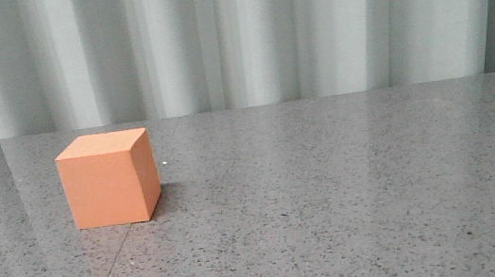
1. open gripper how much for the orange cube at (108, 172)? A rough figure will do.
The orange cube at (108, 172): about 8cm.
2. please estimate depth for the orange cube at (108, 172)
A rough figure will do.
The depth is 36cm.
